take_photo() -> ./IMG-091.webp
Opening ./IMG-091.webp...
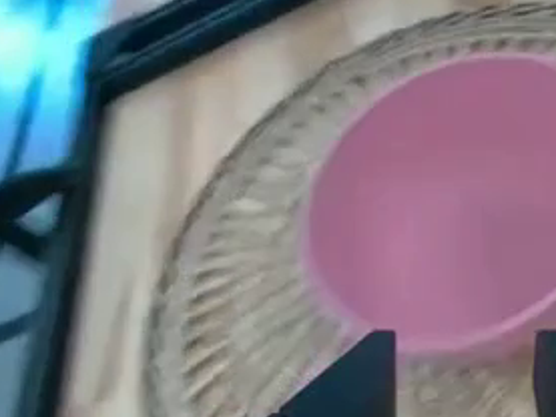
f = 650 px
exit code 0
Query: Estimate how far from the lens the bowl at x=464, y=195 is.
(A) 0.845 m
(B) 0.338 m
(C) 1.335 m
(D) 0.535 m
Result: B
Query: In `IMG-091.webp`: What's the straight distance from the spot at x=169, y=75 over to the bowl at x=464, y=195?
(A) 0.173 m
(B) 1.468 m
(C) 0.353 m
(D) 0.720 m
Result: C
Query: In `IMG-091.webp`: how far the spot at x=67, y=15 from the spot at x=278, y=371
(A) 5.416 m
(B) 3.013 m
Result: B
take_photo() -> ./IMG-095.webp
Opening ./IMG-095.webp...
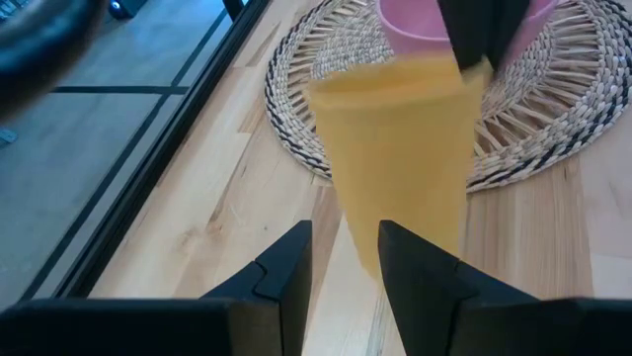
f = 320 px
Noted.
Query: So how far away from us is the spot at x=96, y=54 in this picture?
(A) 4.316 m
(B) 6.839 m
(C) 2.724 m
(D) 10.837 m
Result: C
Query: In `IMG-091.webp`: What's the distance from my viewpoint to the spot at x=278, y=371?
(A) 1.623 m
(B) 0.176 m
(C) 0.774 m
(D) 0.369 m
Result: D
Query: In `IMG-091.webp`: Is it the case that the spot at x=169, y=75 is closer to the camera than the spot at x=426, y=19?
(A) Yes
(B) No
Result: B
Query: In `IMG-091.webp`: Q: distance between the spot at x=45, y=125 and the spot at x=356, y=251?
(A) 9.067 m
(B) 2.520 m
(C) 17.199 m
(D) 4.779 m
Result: B
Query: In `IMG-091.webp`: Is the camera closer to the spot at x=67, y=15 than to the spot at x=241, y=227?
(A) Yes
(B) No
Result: B
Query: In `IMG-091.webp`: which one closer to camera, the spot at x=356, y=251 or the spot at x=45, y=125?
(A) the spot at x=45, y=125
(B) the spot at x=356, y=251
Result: B
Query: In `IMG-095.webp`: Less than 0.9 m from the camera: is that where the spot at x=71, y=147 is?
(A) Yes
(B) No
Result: B
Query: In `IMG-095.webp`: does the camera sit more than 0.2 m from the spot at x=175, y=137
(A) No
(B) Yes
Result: B
